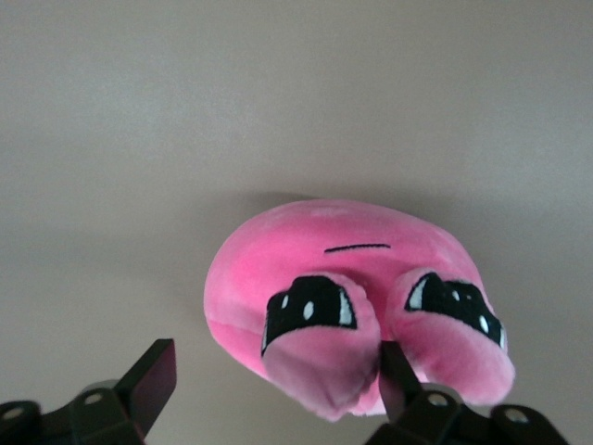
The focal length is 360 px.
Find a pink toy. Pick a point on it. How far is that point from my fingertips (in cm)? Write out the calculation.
Where the fingertips would meet: pixel (276, 362), depth: about 16.4 cm
Pink toy: pixel (318, 280), depth: about 16.6 cm
Forward = object depth - fingertip depth = 16.6 - 16.4 = 0.2 cm
Right of the fingertips: about 1.9 cm
Down from the fingertips: about -3.7 cm
Distance = sqrt(forward^2 + right^2 + down^2) = sqrt(0.2^2 + 1.9^2 + (-3.7)^2) = 4.2 cm
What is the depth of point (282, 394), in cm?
34.5
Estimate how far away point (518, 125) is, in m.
0.30
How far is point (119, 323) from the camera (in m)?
0.33
